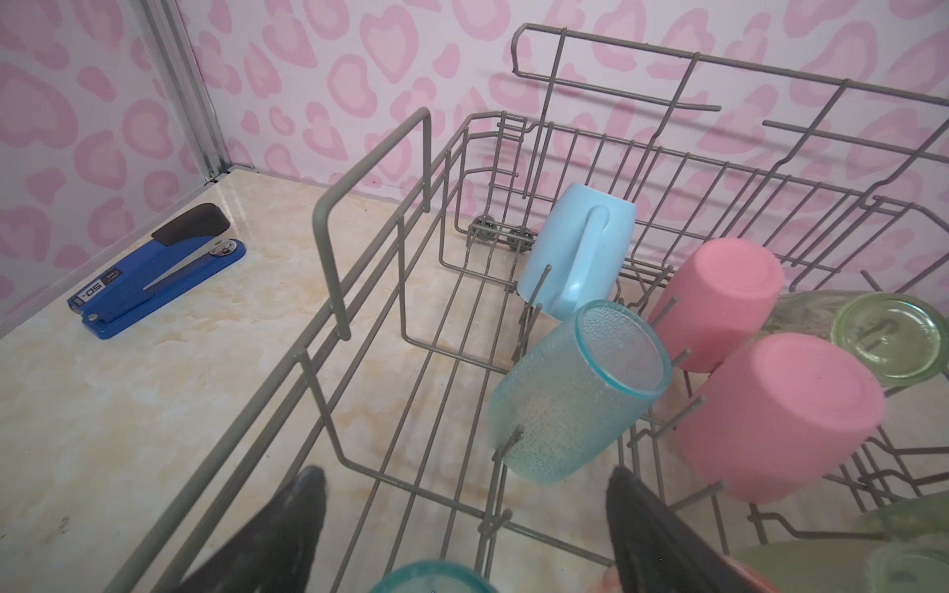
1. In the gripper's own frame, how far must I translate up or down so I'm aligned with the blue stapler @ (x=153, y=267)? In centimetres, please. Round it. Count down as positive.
3
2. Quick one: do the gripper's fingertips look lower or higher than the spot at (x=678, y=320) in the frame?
lower
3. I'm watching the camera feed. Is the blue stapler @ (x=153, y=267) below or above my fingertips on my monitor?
above
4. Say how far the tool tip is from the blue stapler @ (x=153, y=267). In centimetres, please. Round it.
38
